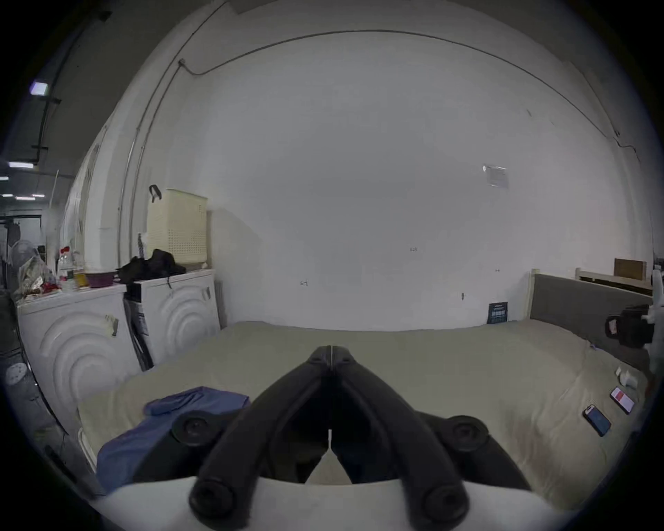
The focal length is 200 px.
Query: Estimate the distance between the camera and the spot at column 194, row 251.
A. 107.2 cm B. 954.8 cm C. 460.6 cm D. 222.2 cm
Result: A.
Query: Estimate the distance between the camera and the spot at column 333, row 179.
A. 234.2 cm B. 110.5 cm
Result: B.
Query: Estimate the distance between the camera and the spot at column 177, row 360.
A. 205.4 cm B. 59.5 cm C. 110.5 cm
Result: B.
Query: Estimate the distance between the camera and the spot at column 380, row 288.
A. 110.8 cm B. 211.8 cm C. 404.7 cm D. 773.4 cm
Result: A.
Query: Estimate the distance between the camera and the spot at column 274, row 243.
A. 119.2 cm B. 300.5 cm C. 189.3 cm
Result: A.
